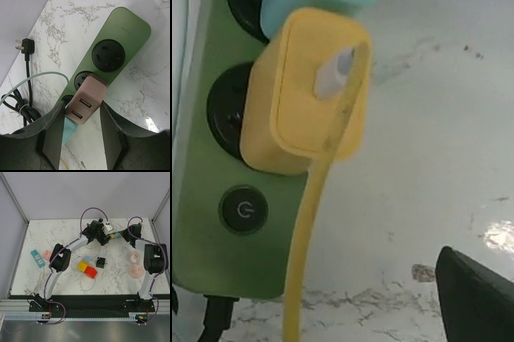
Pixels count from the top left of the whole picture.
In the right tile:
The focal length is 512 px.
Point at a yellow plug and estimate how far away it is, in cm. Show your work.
Position in the image: (310, 94)
Edges: (296, 174), (319, 10)
Span in the image = √((319 - 296)² + (174 - 10)²) = 166 px
Real span ≈ 4.8 cm
Distance from the camera = focal length · real span / span in the image = 512 · 4.8 / 166 = 14.8 cm
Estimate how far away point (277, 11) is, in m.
0.16
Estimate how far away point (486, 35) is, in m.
0.21
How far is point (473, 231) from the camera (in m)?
0.20
